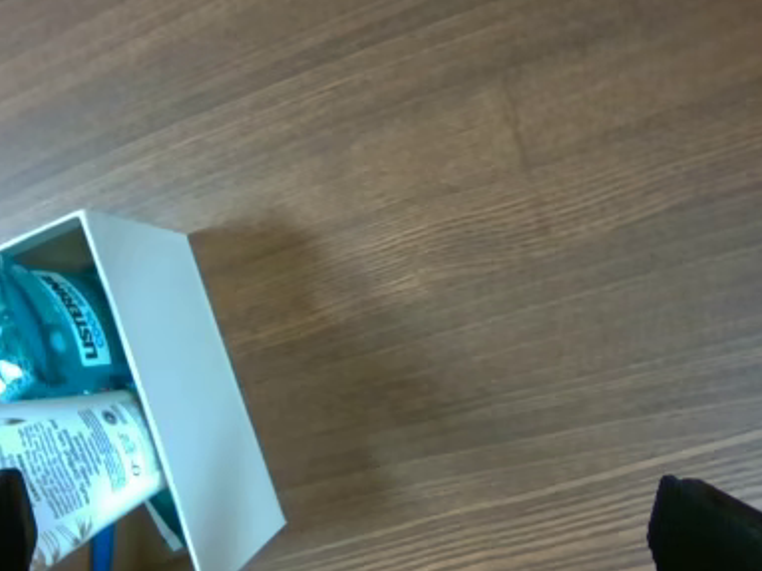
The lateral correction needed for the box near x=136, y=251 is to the left.
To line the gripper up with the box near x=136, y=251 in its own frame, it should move 11.5 cm left and 5.9 cm down.
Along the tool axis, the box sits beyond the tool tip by 23.2 cm.
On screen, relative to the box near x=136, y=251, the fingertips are lower.
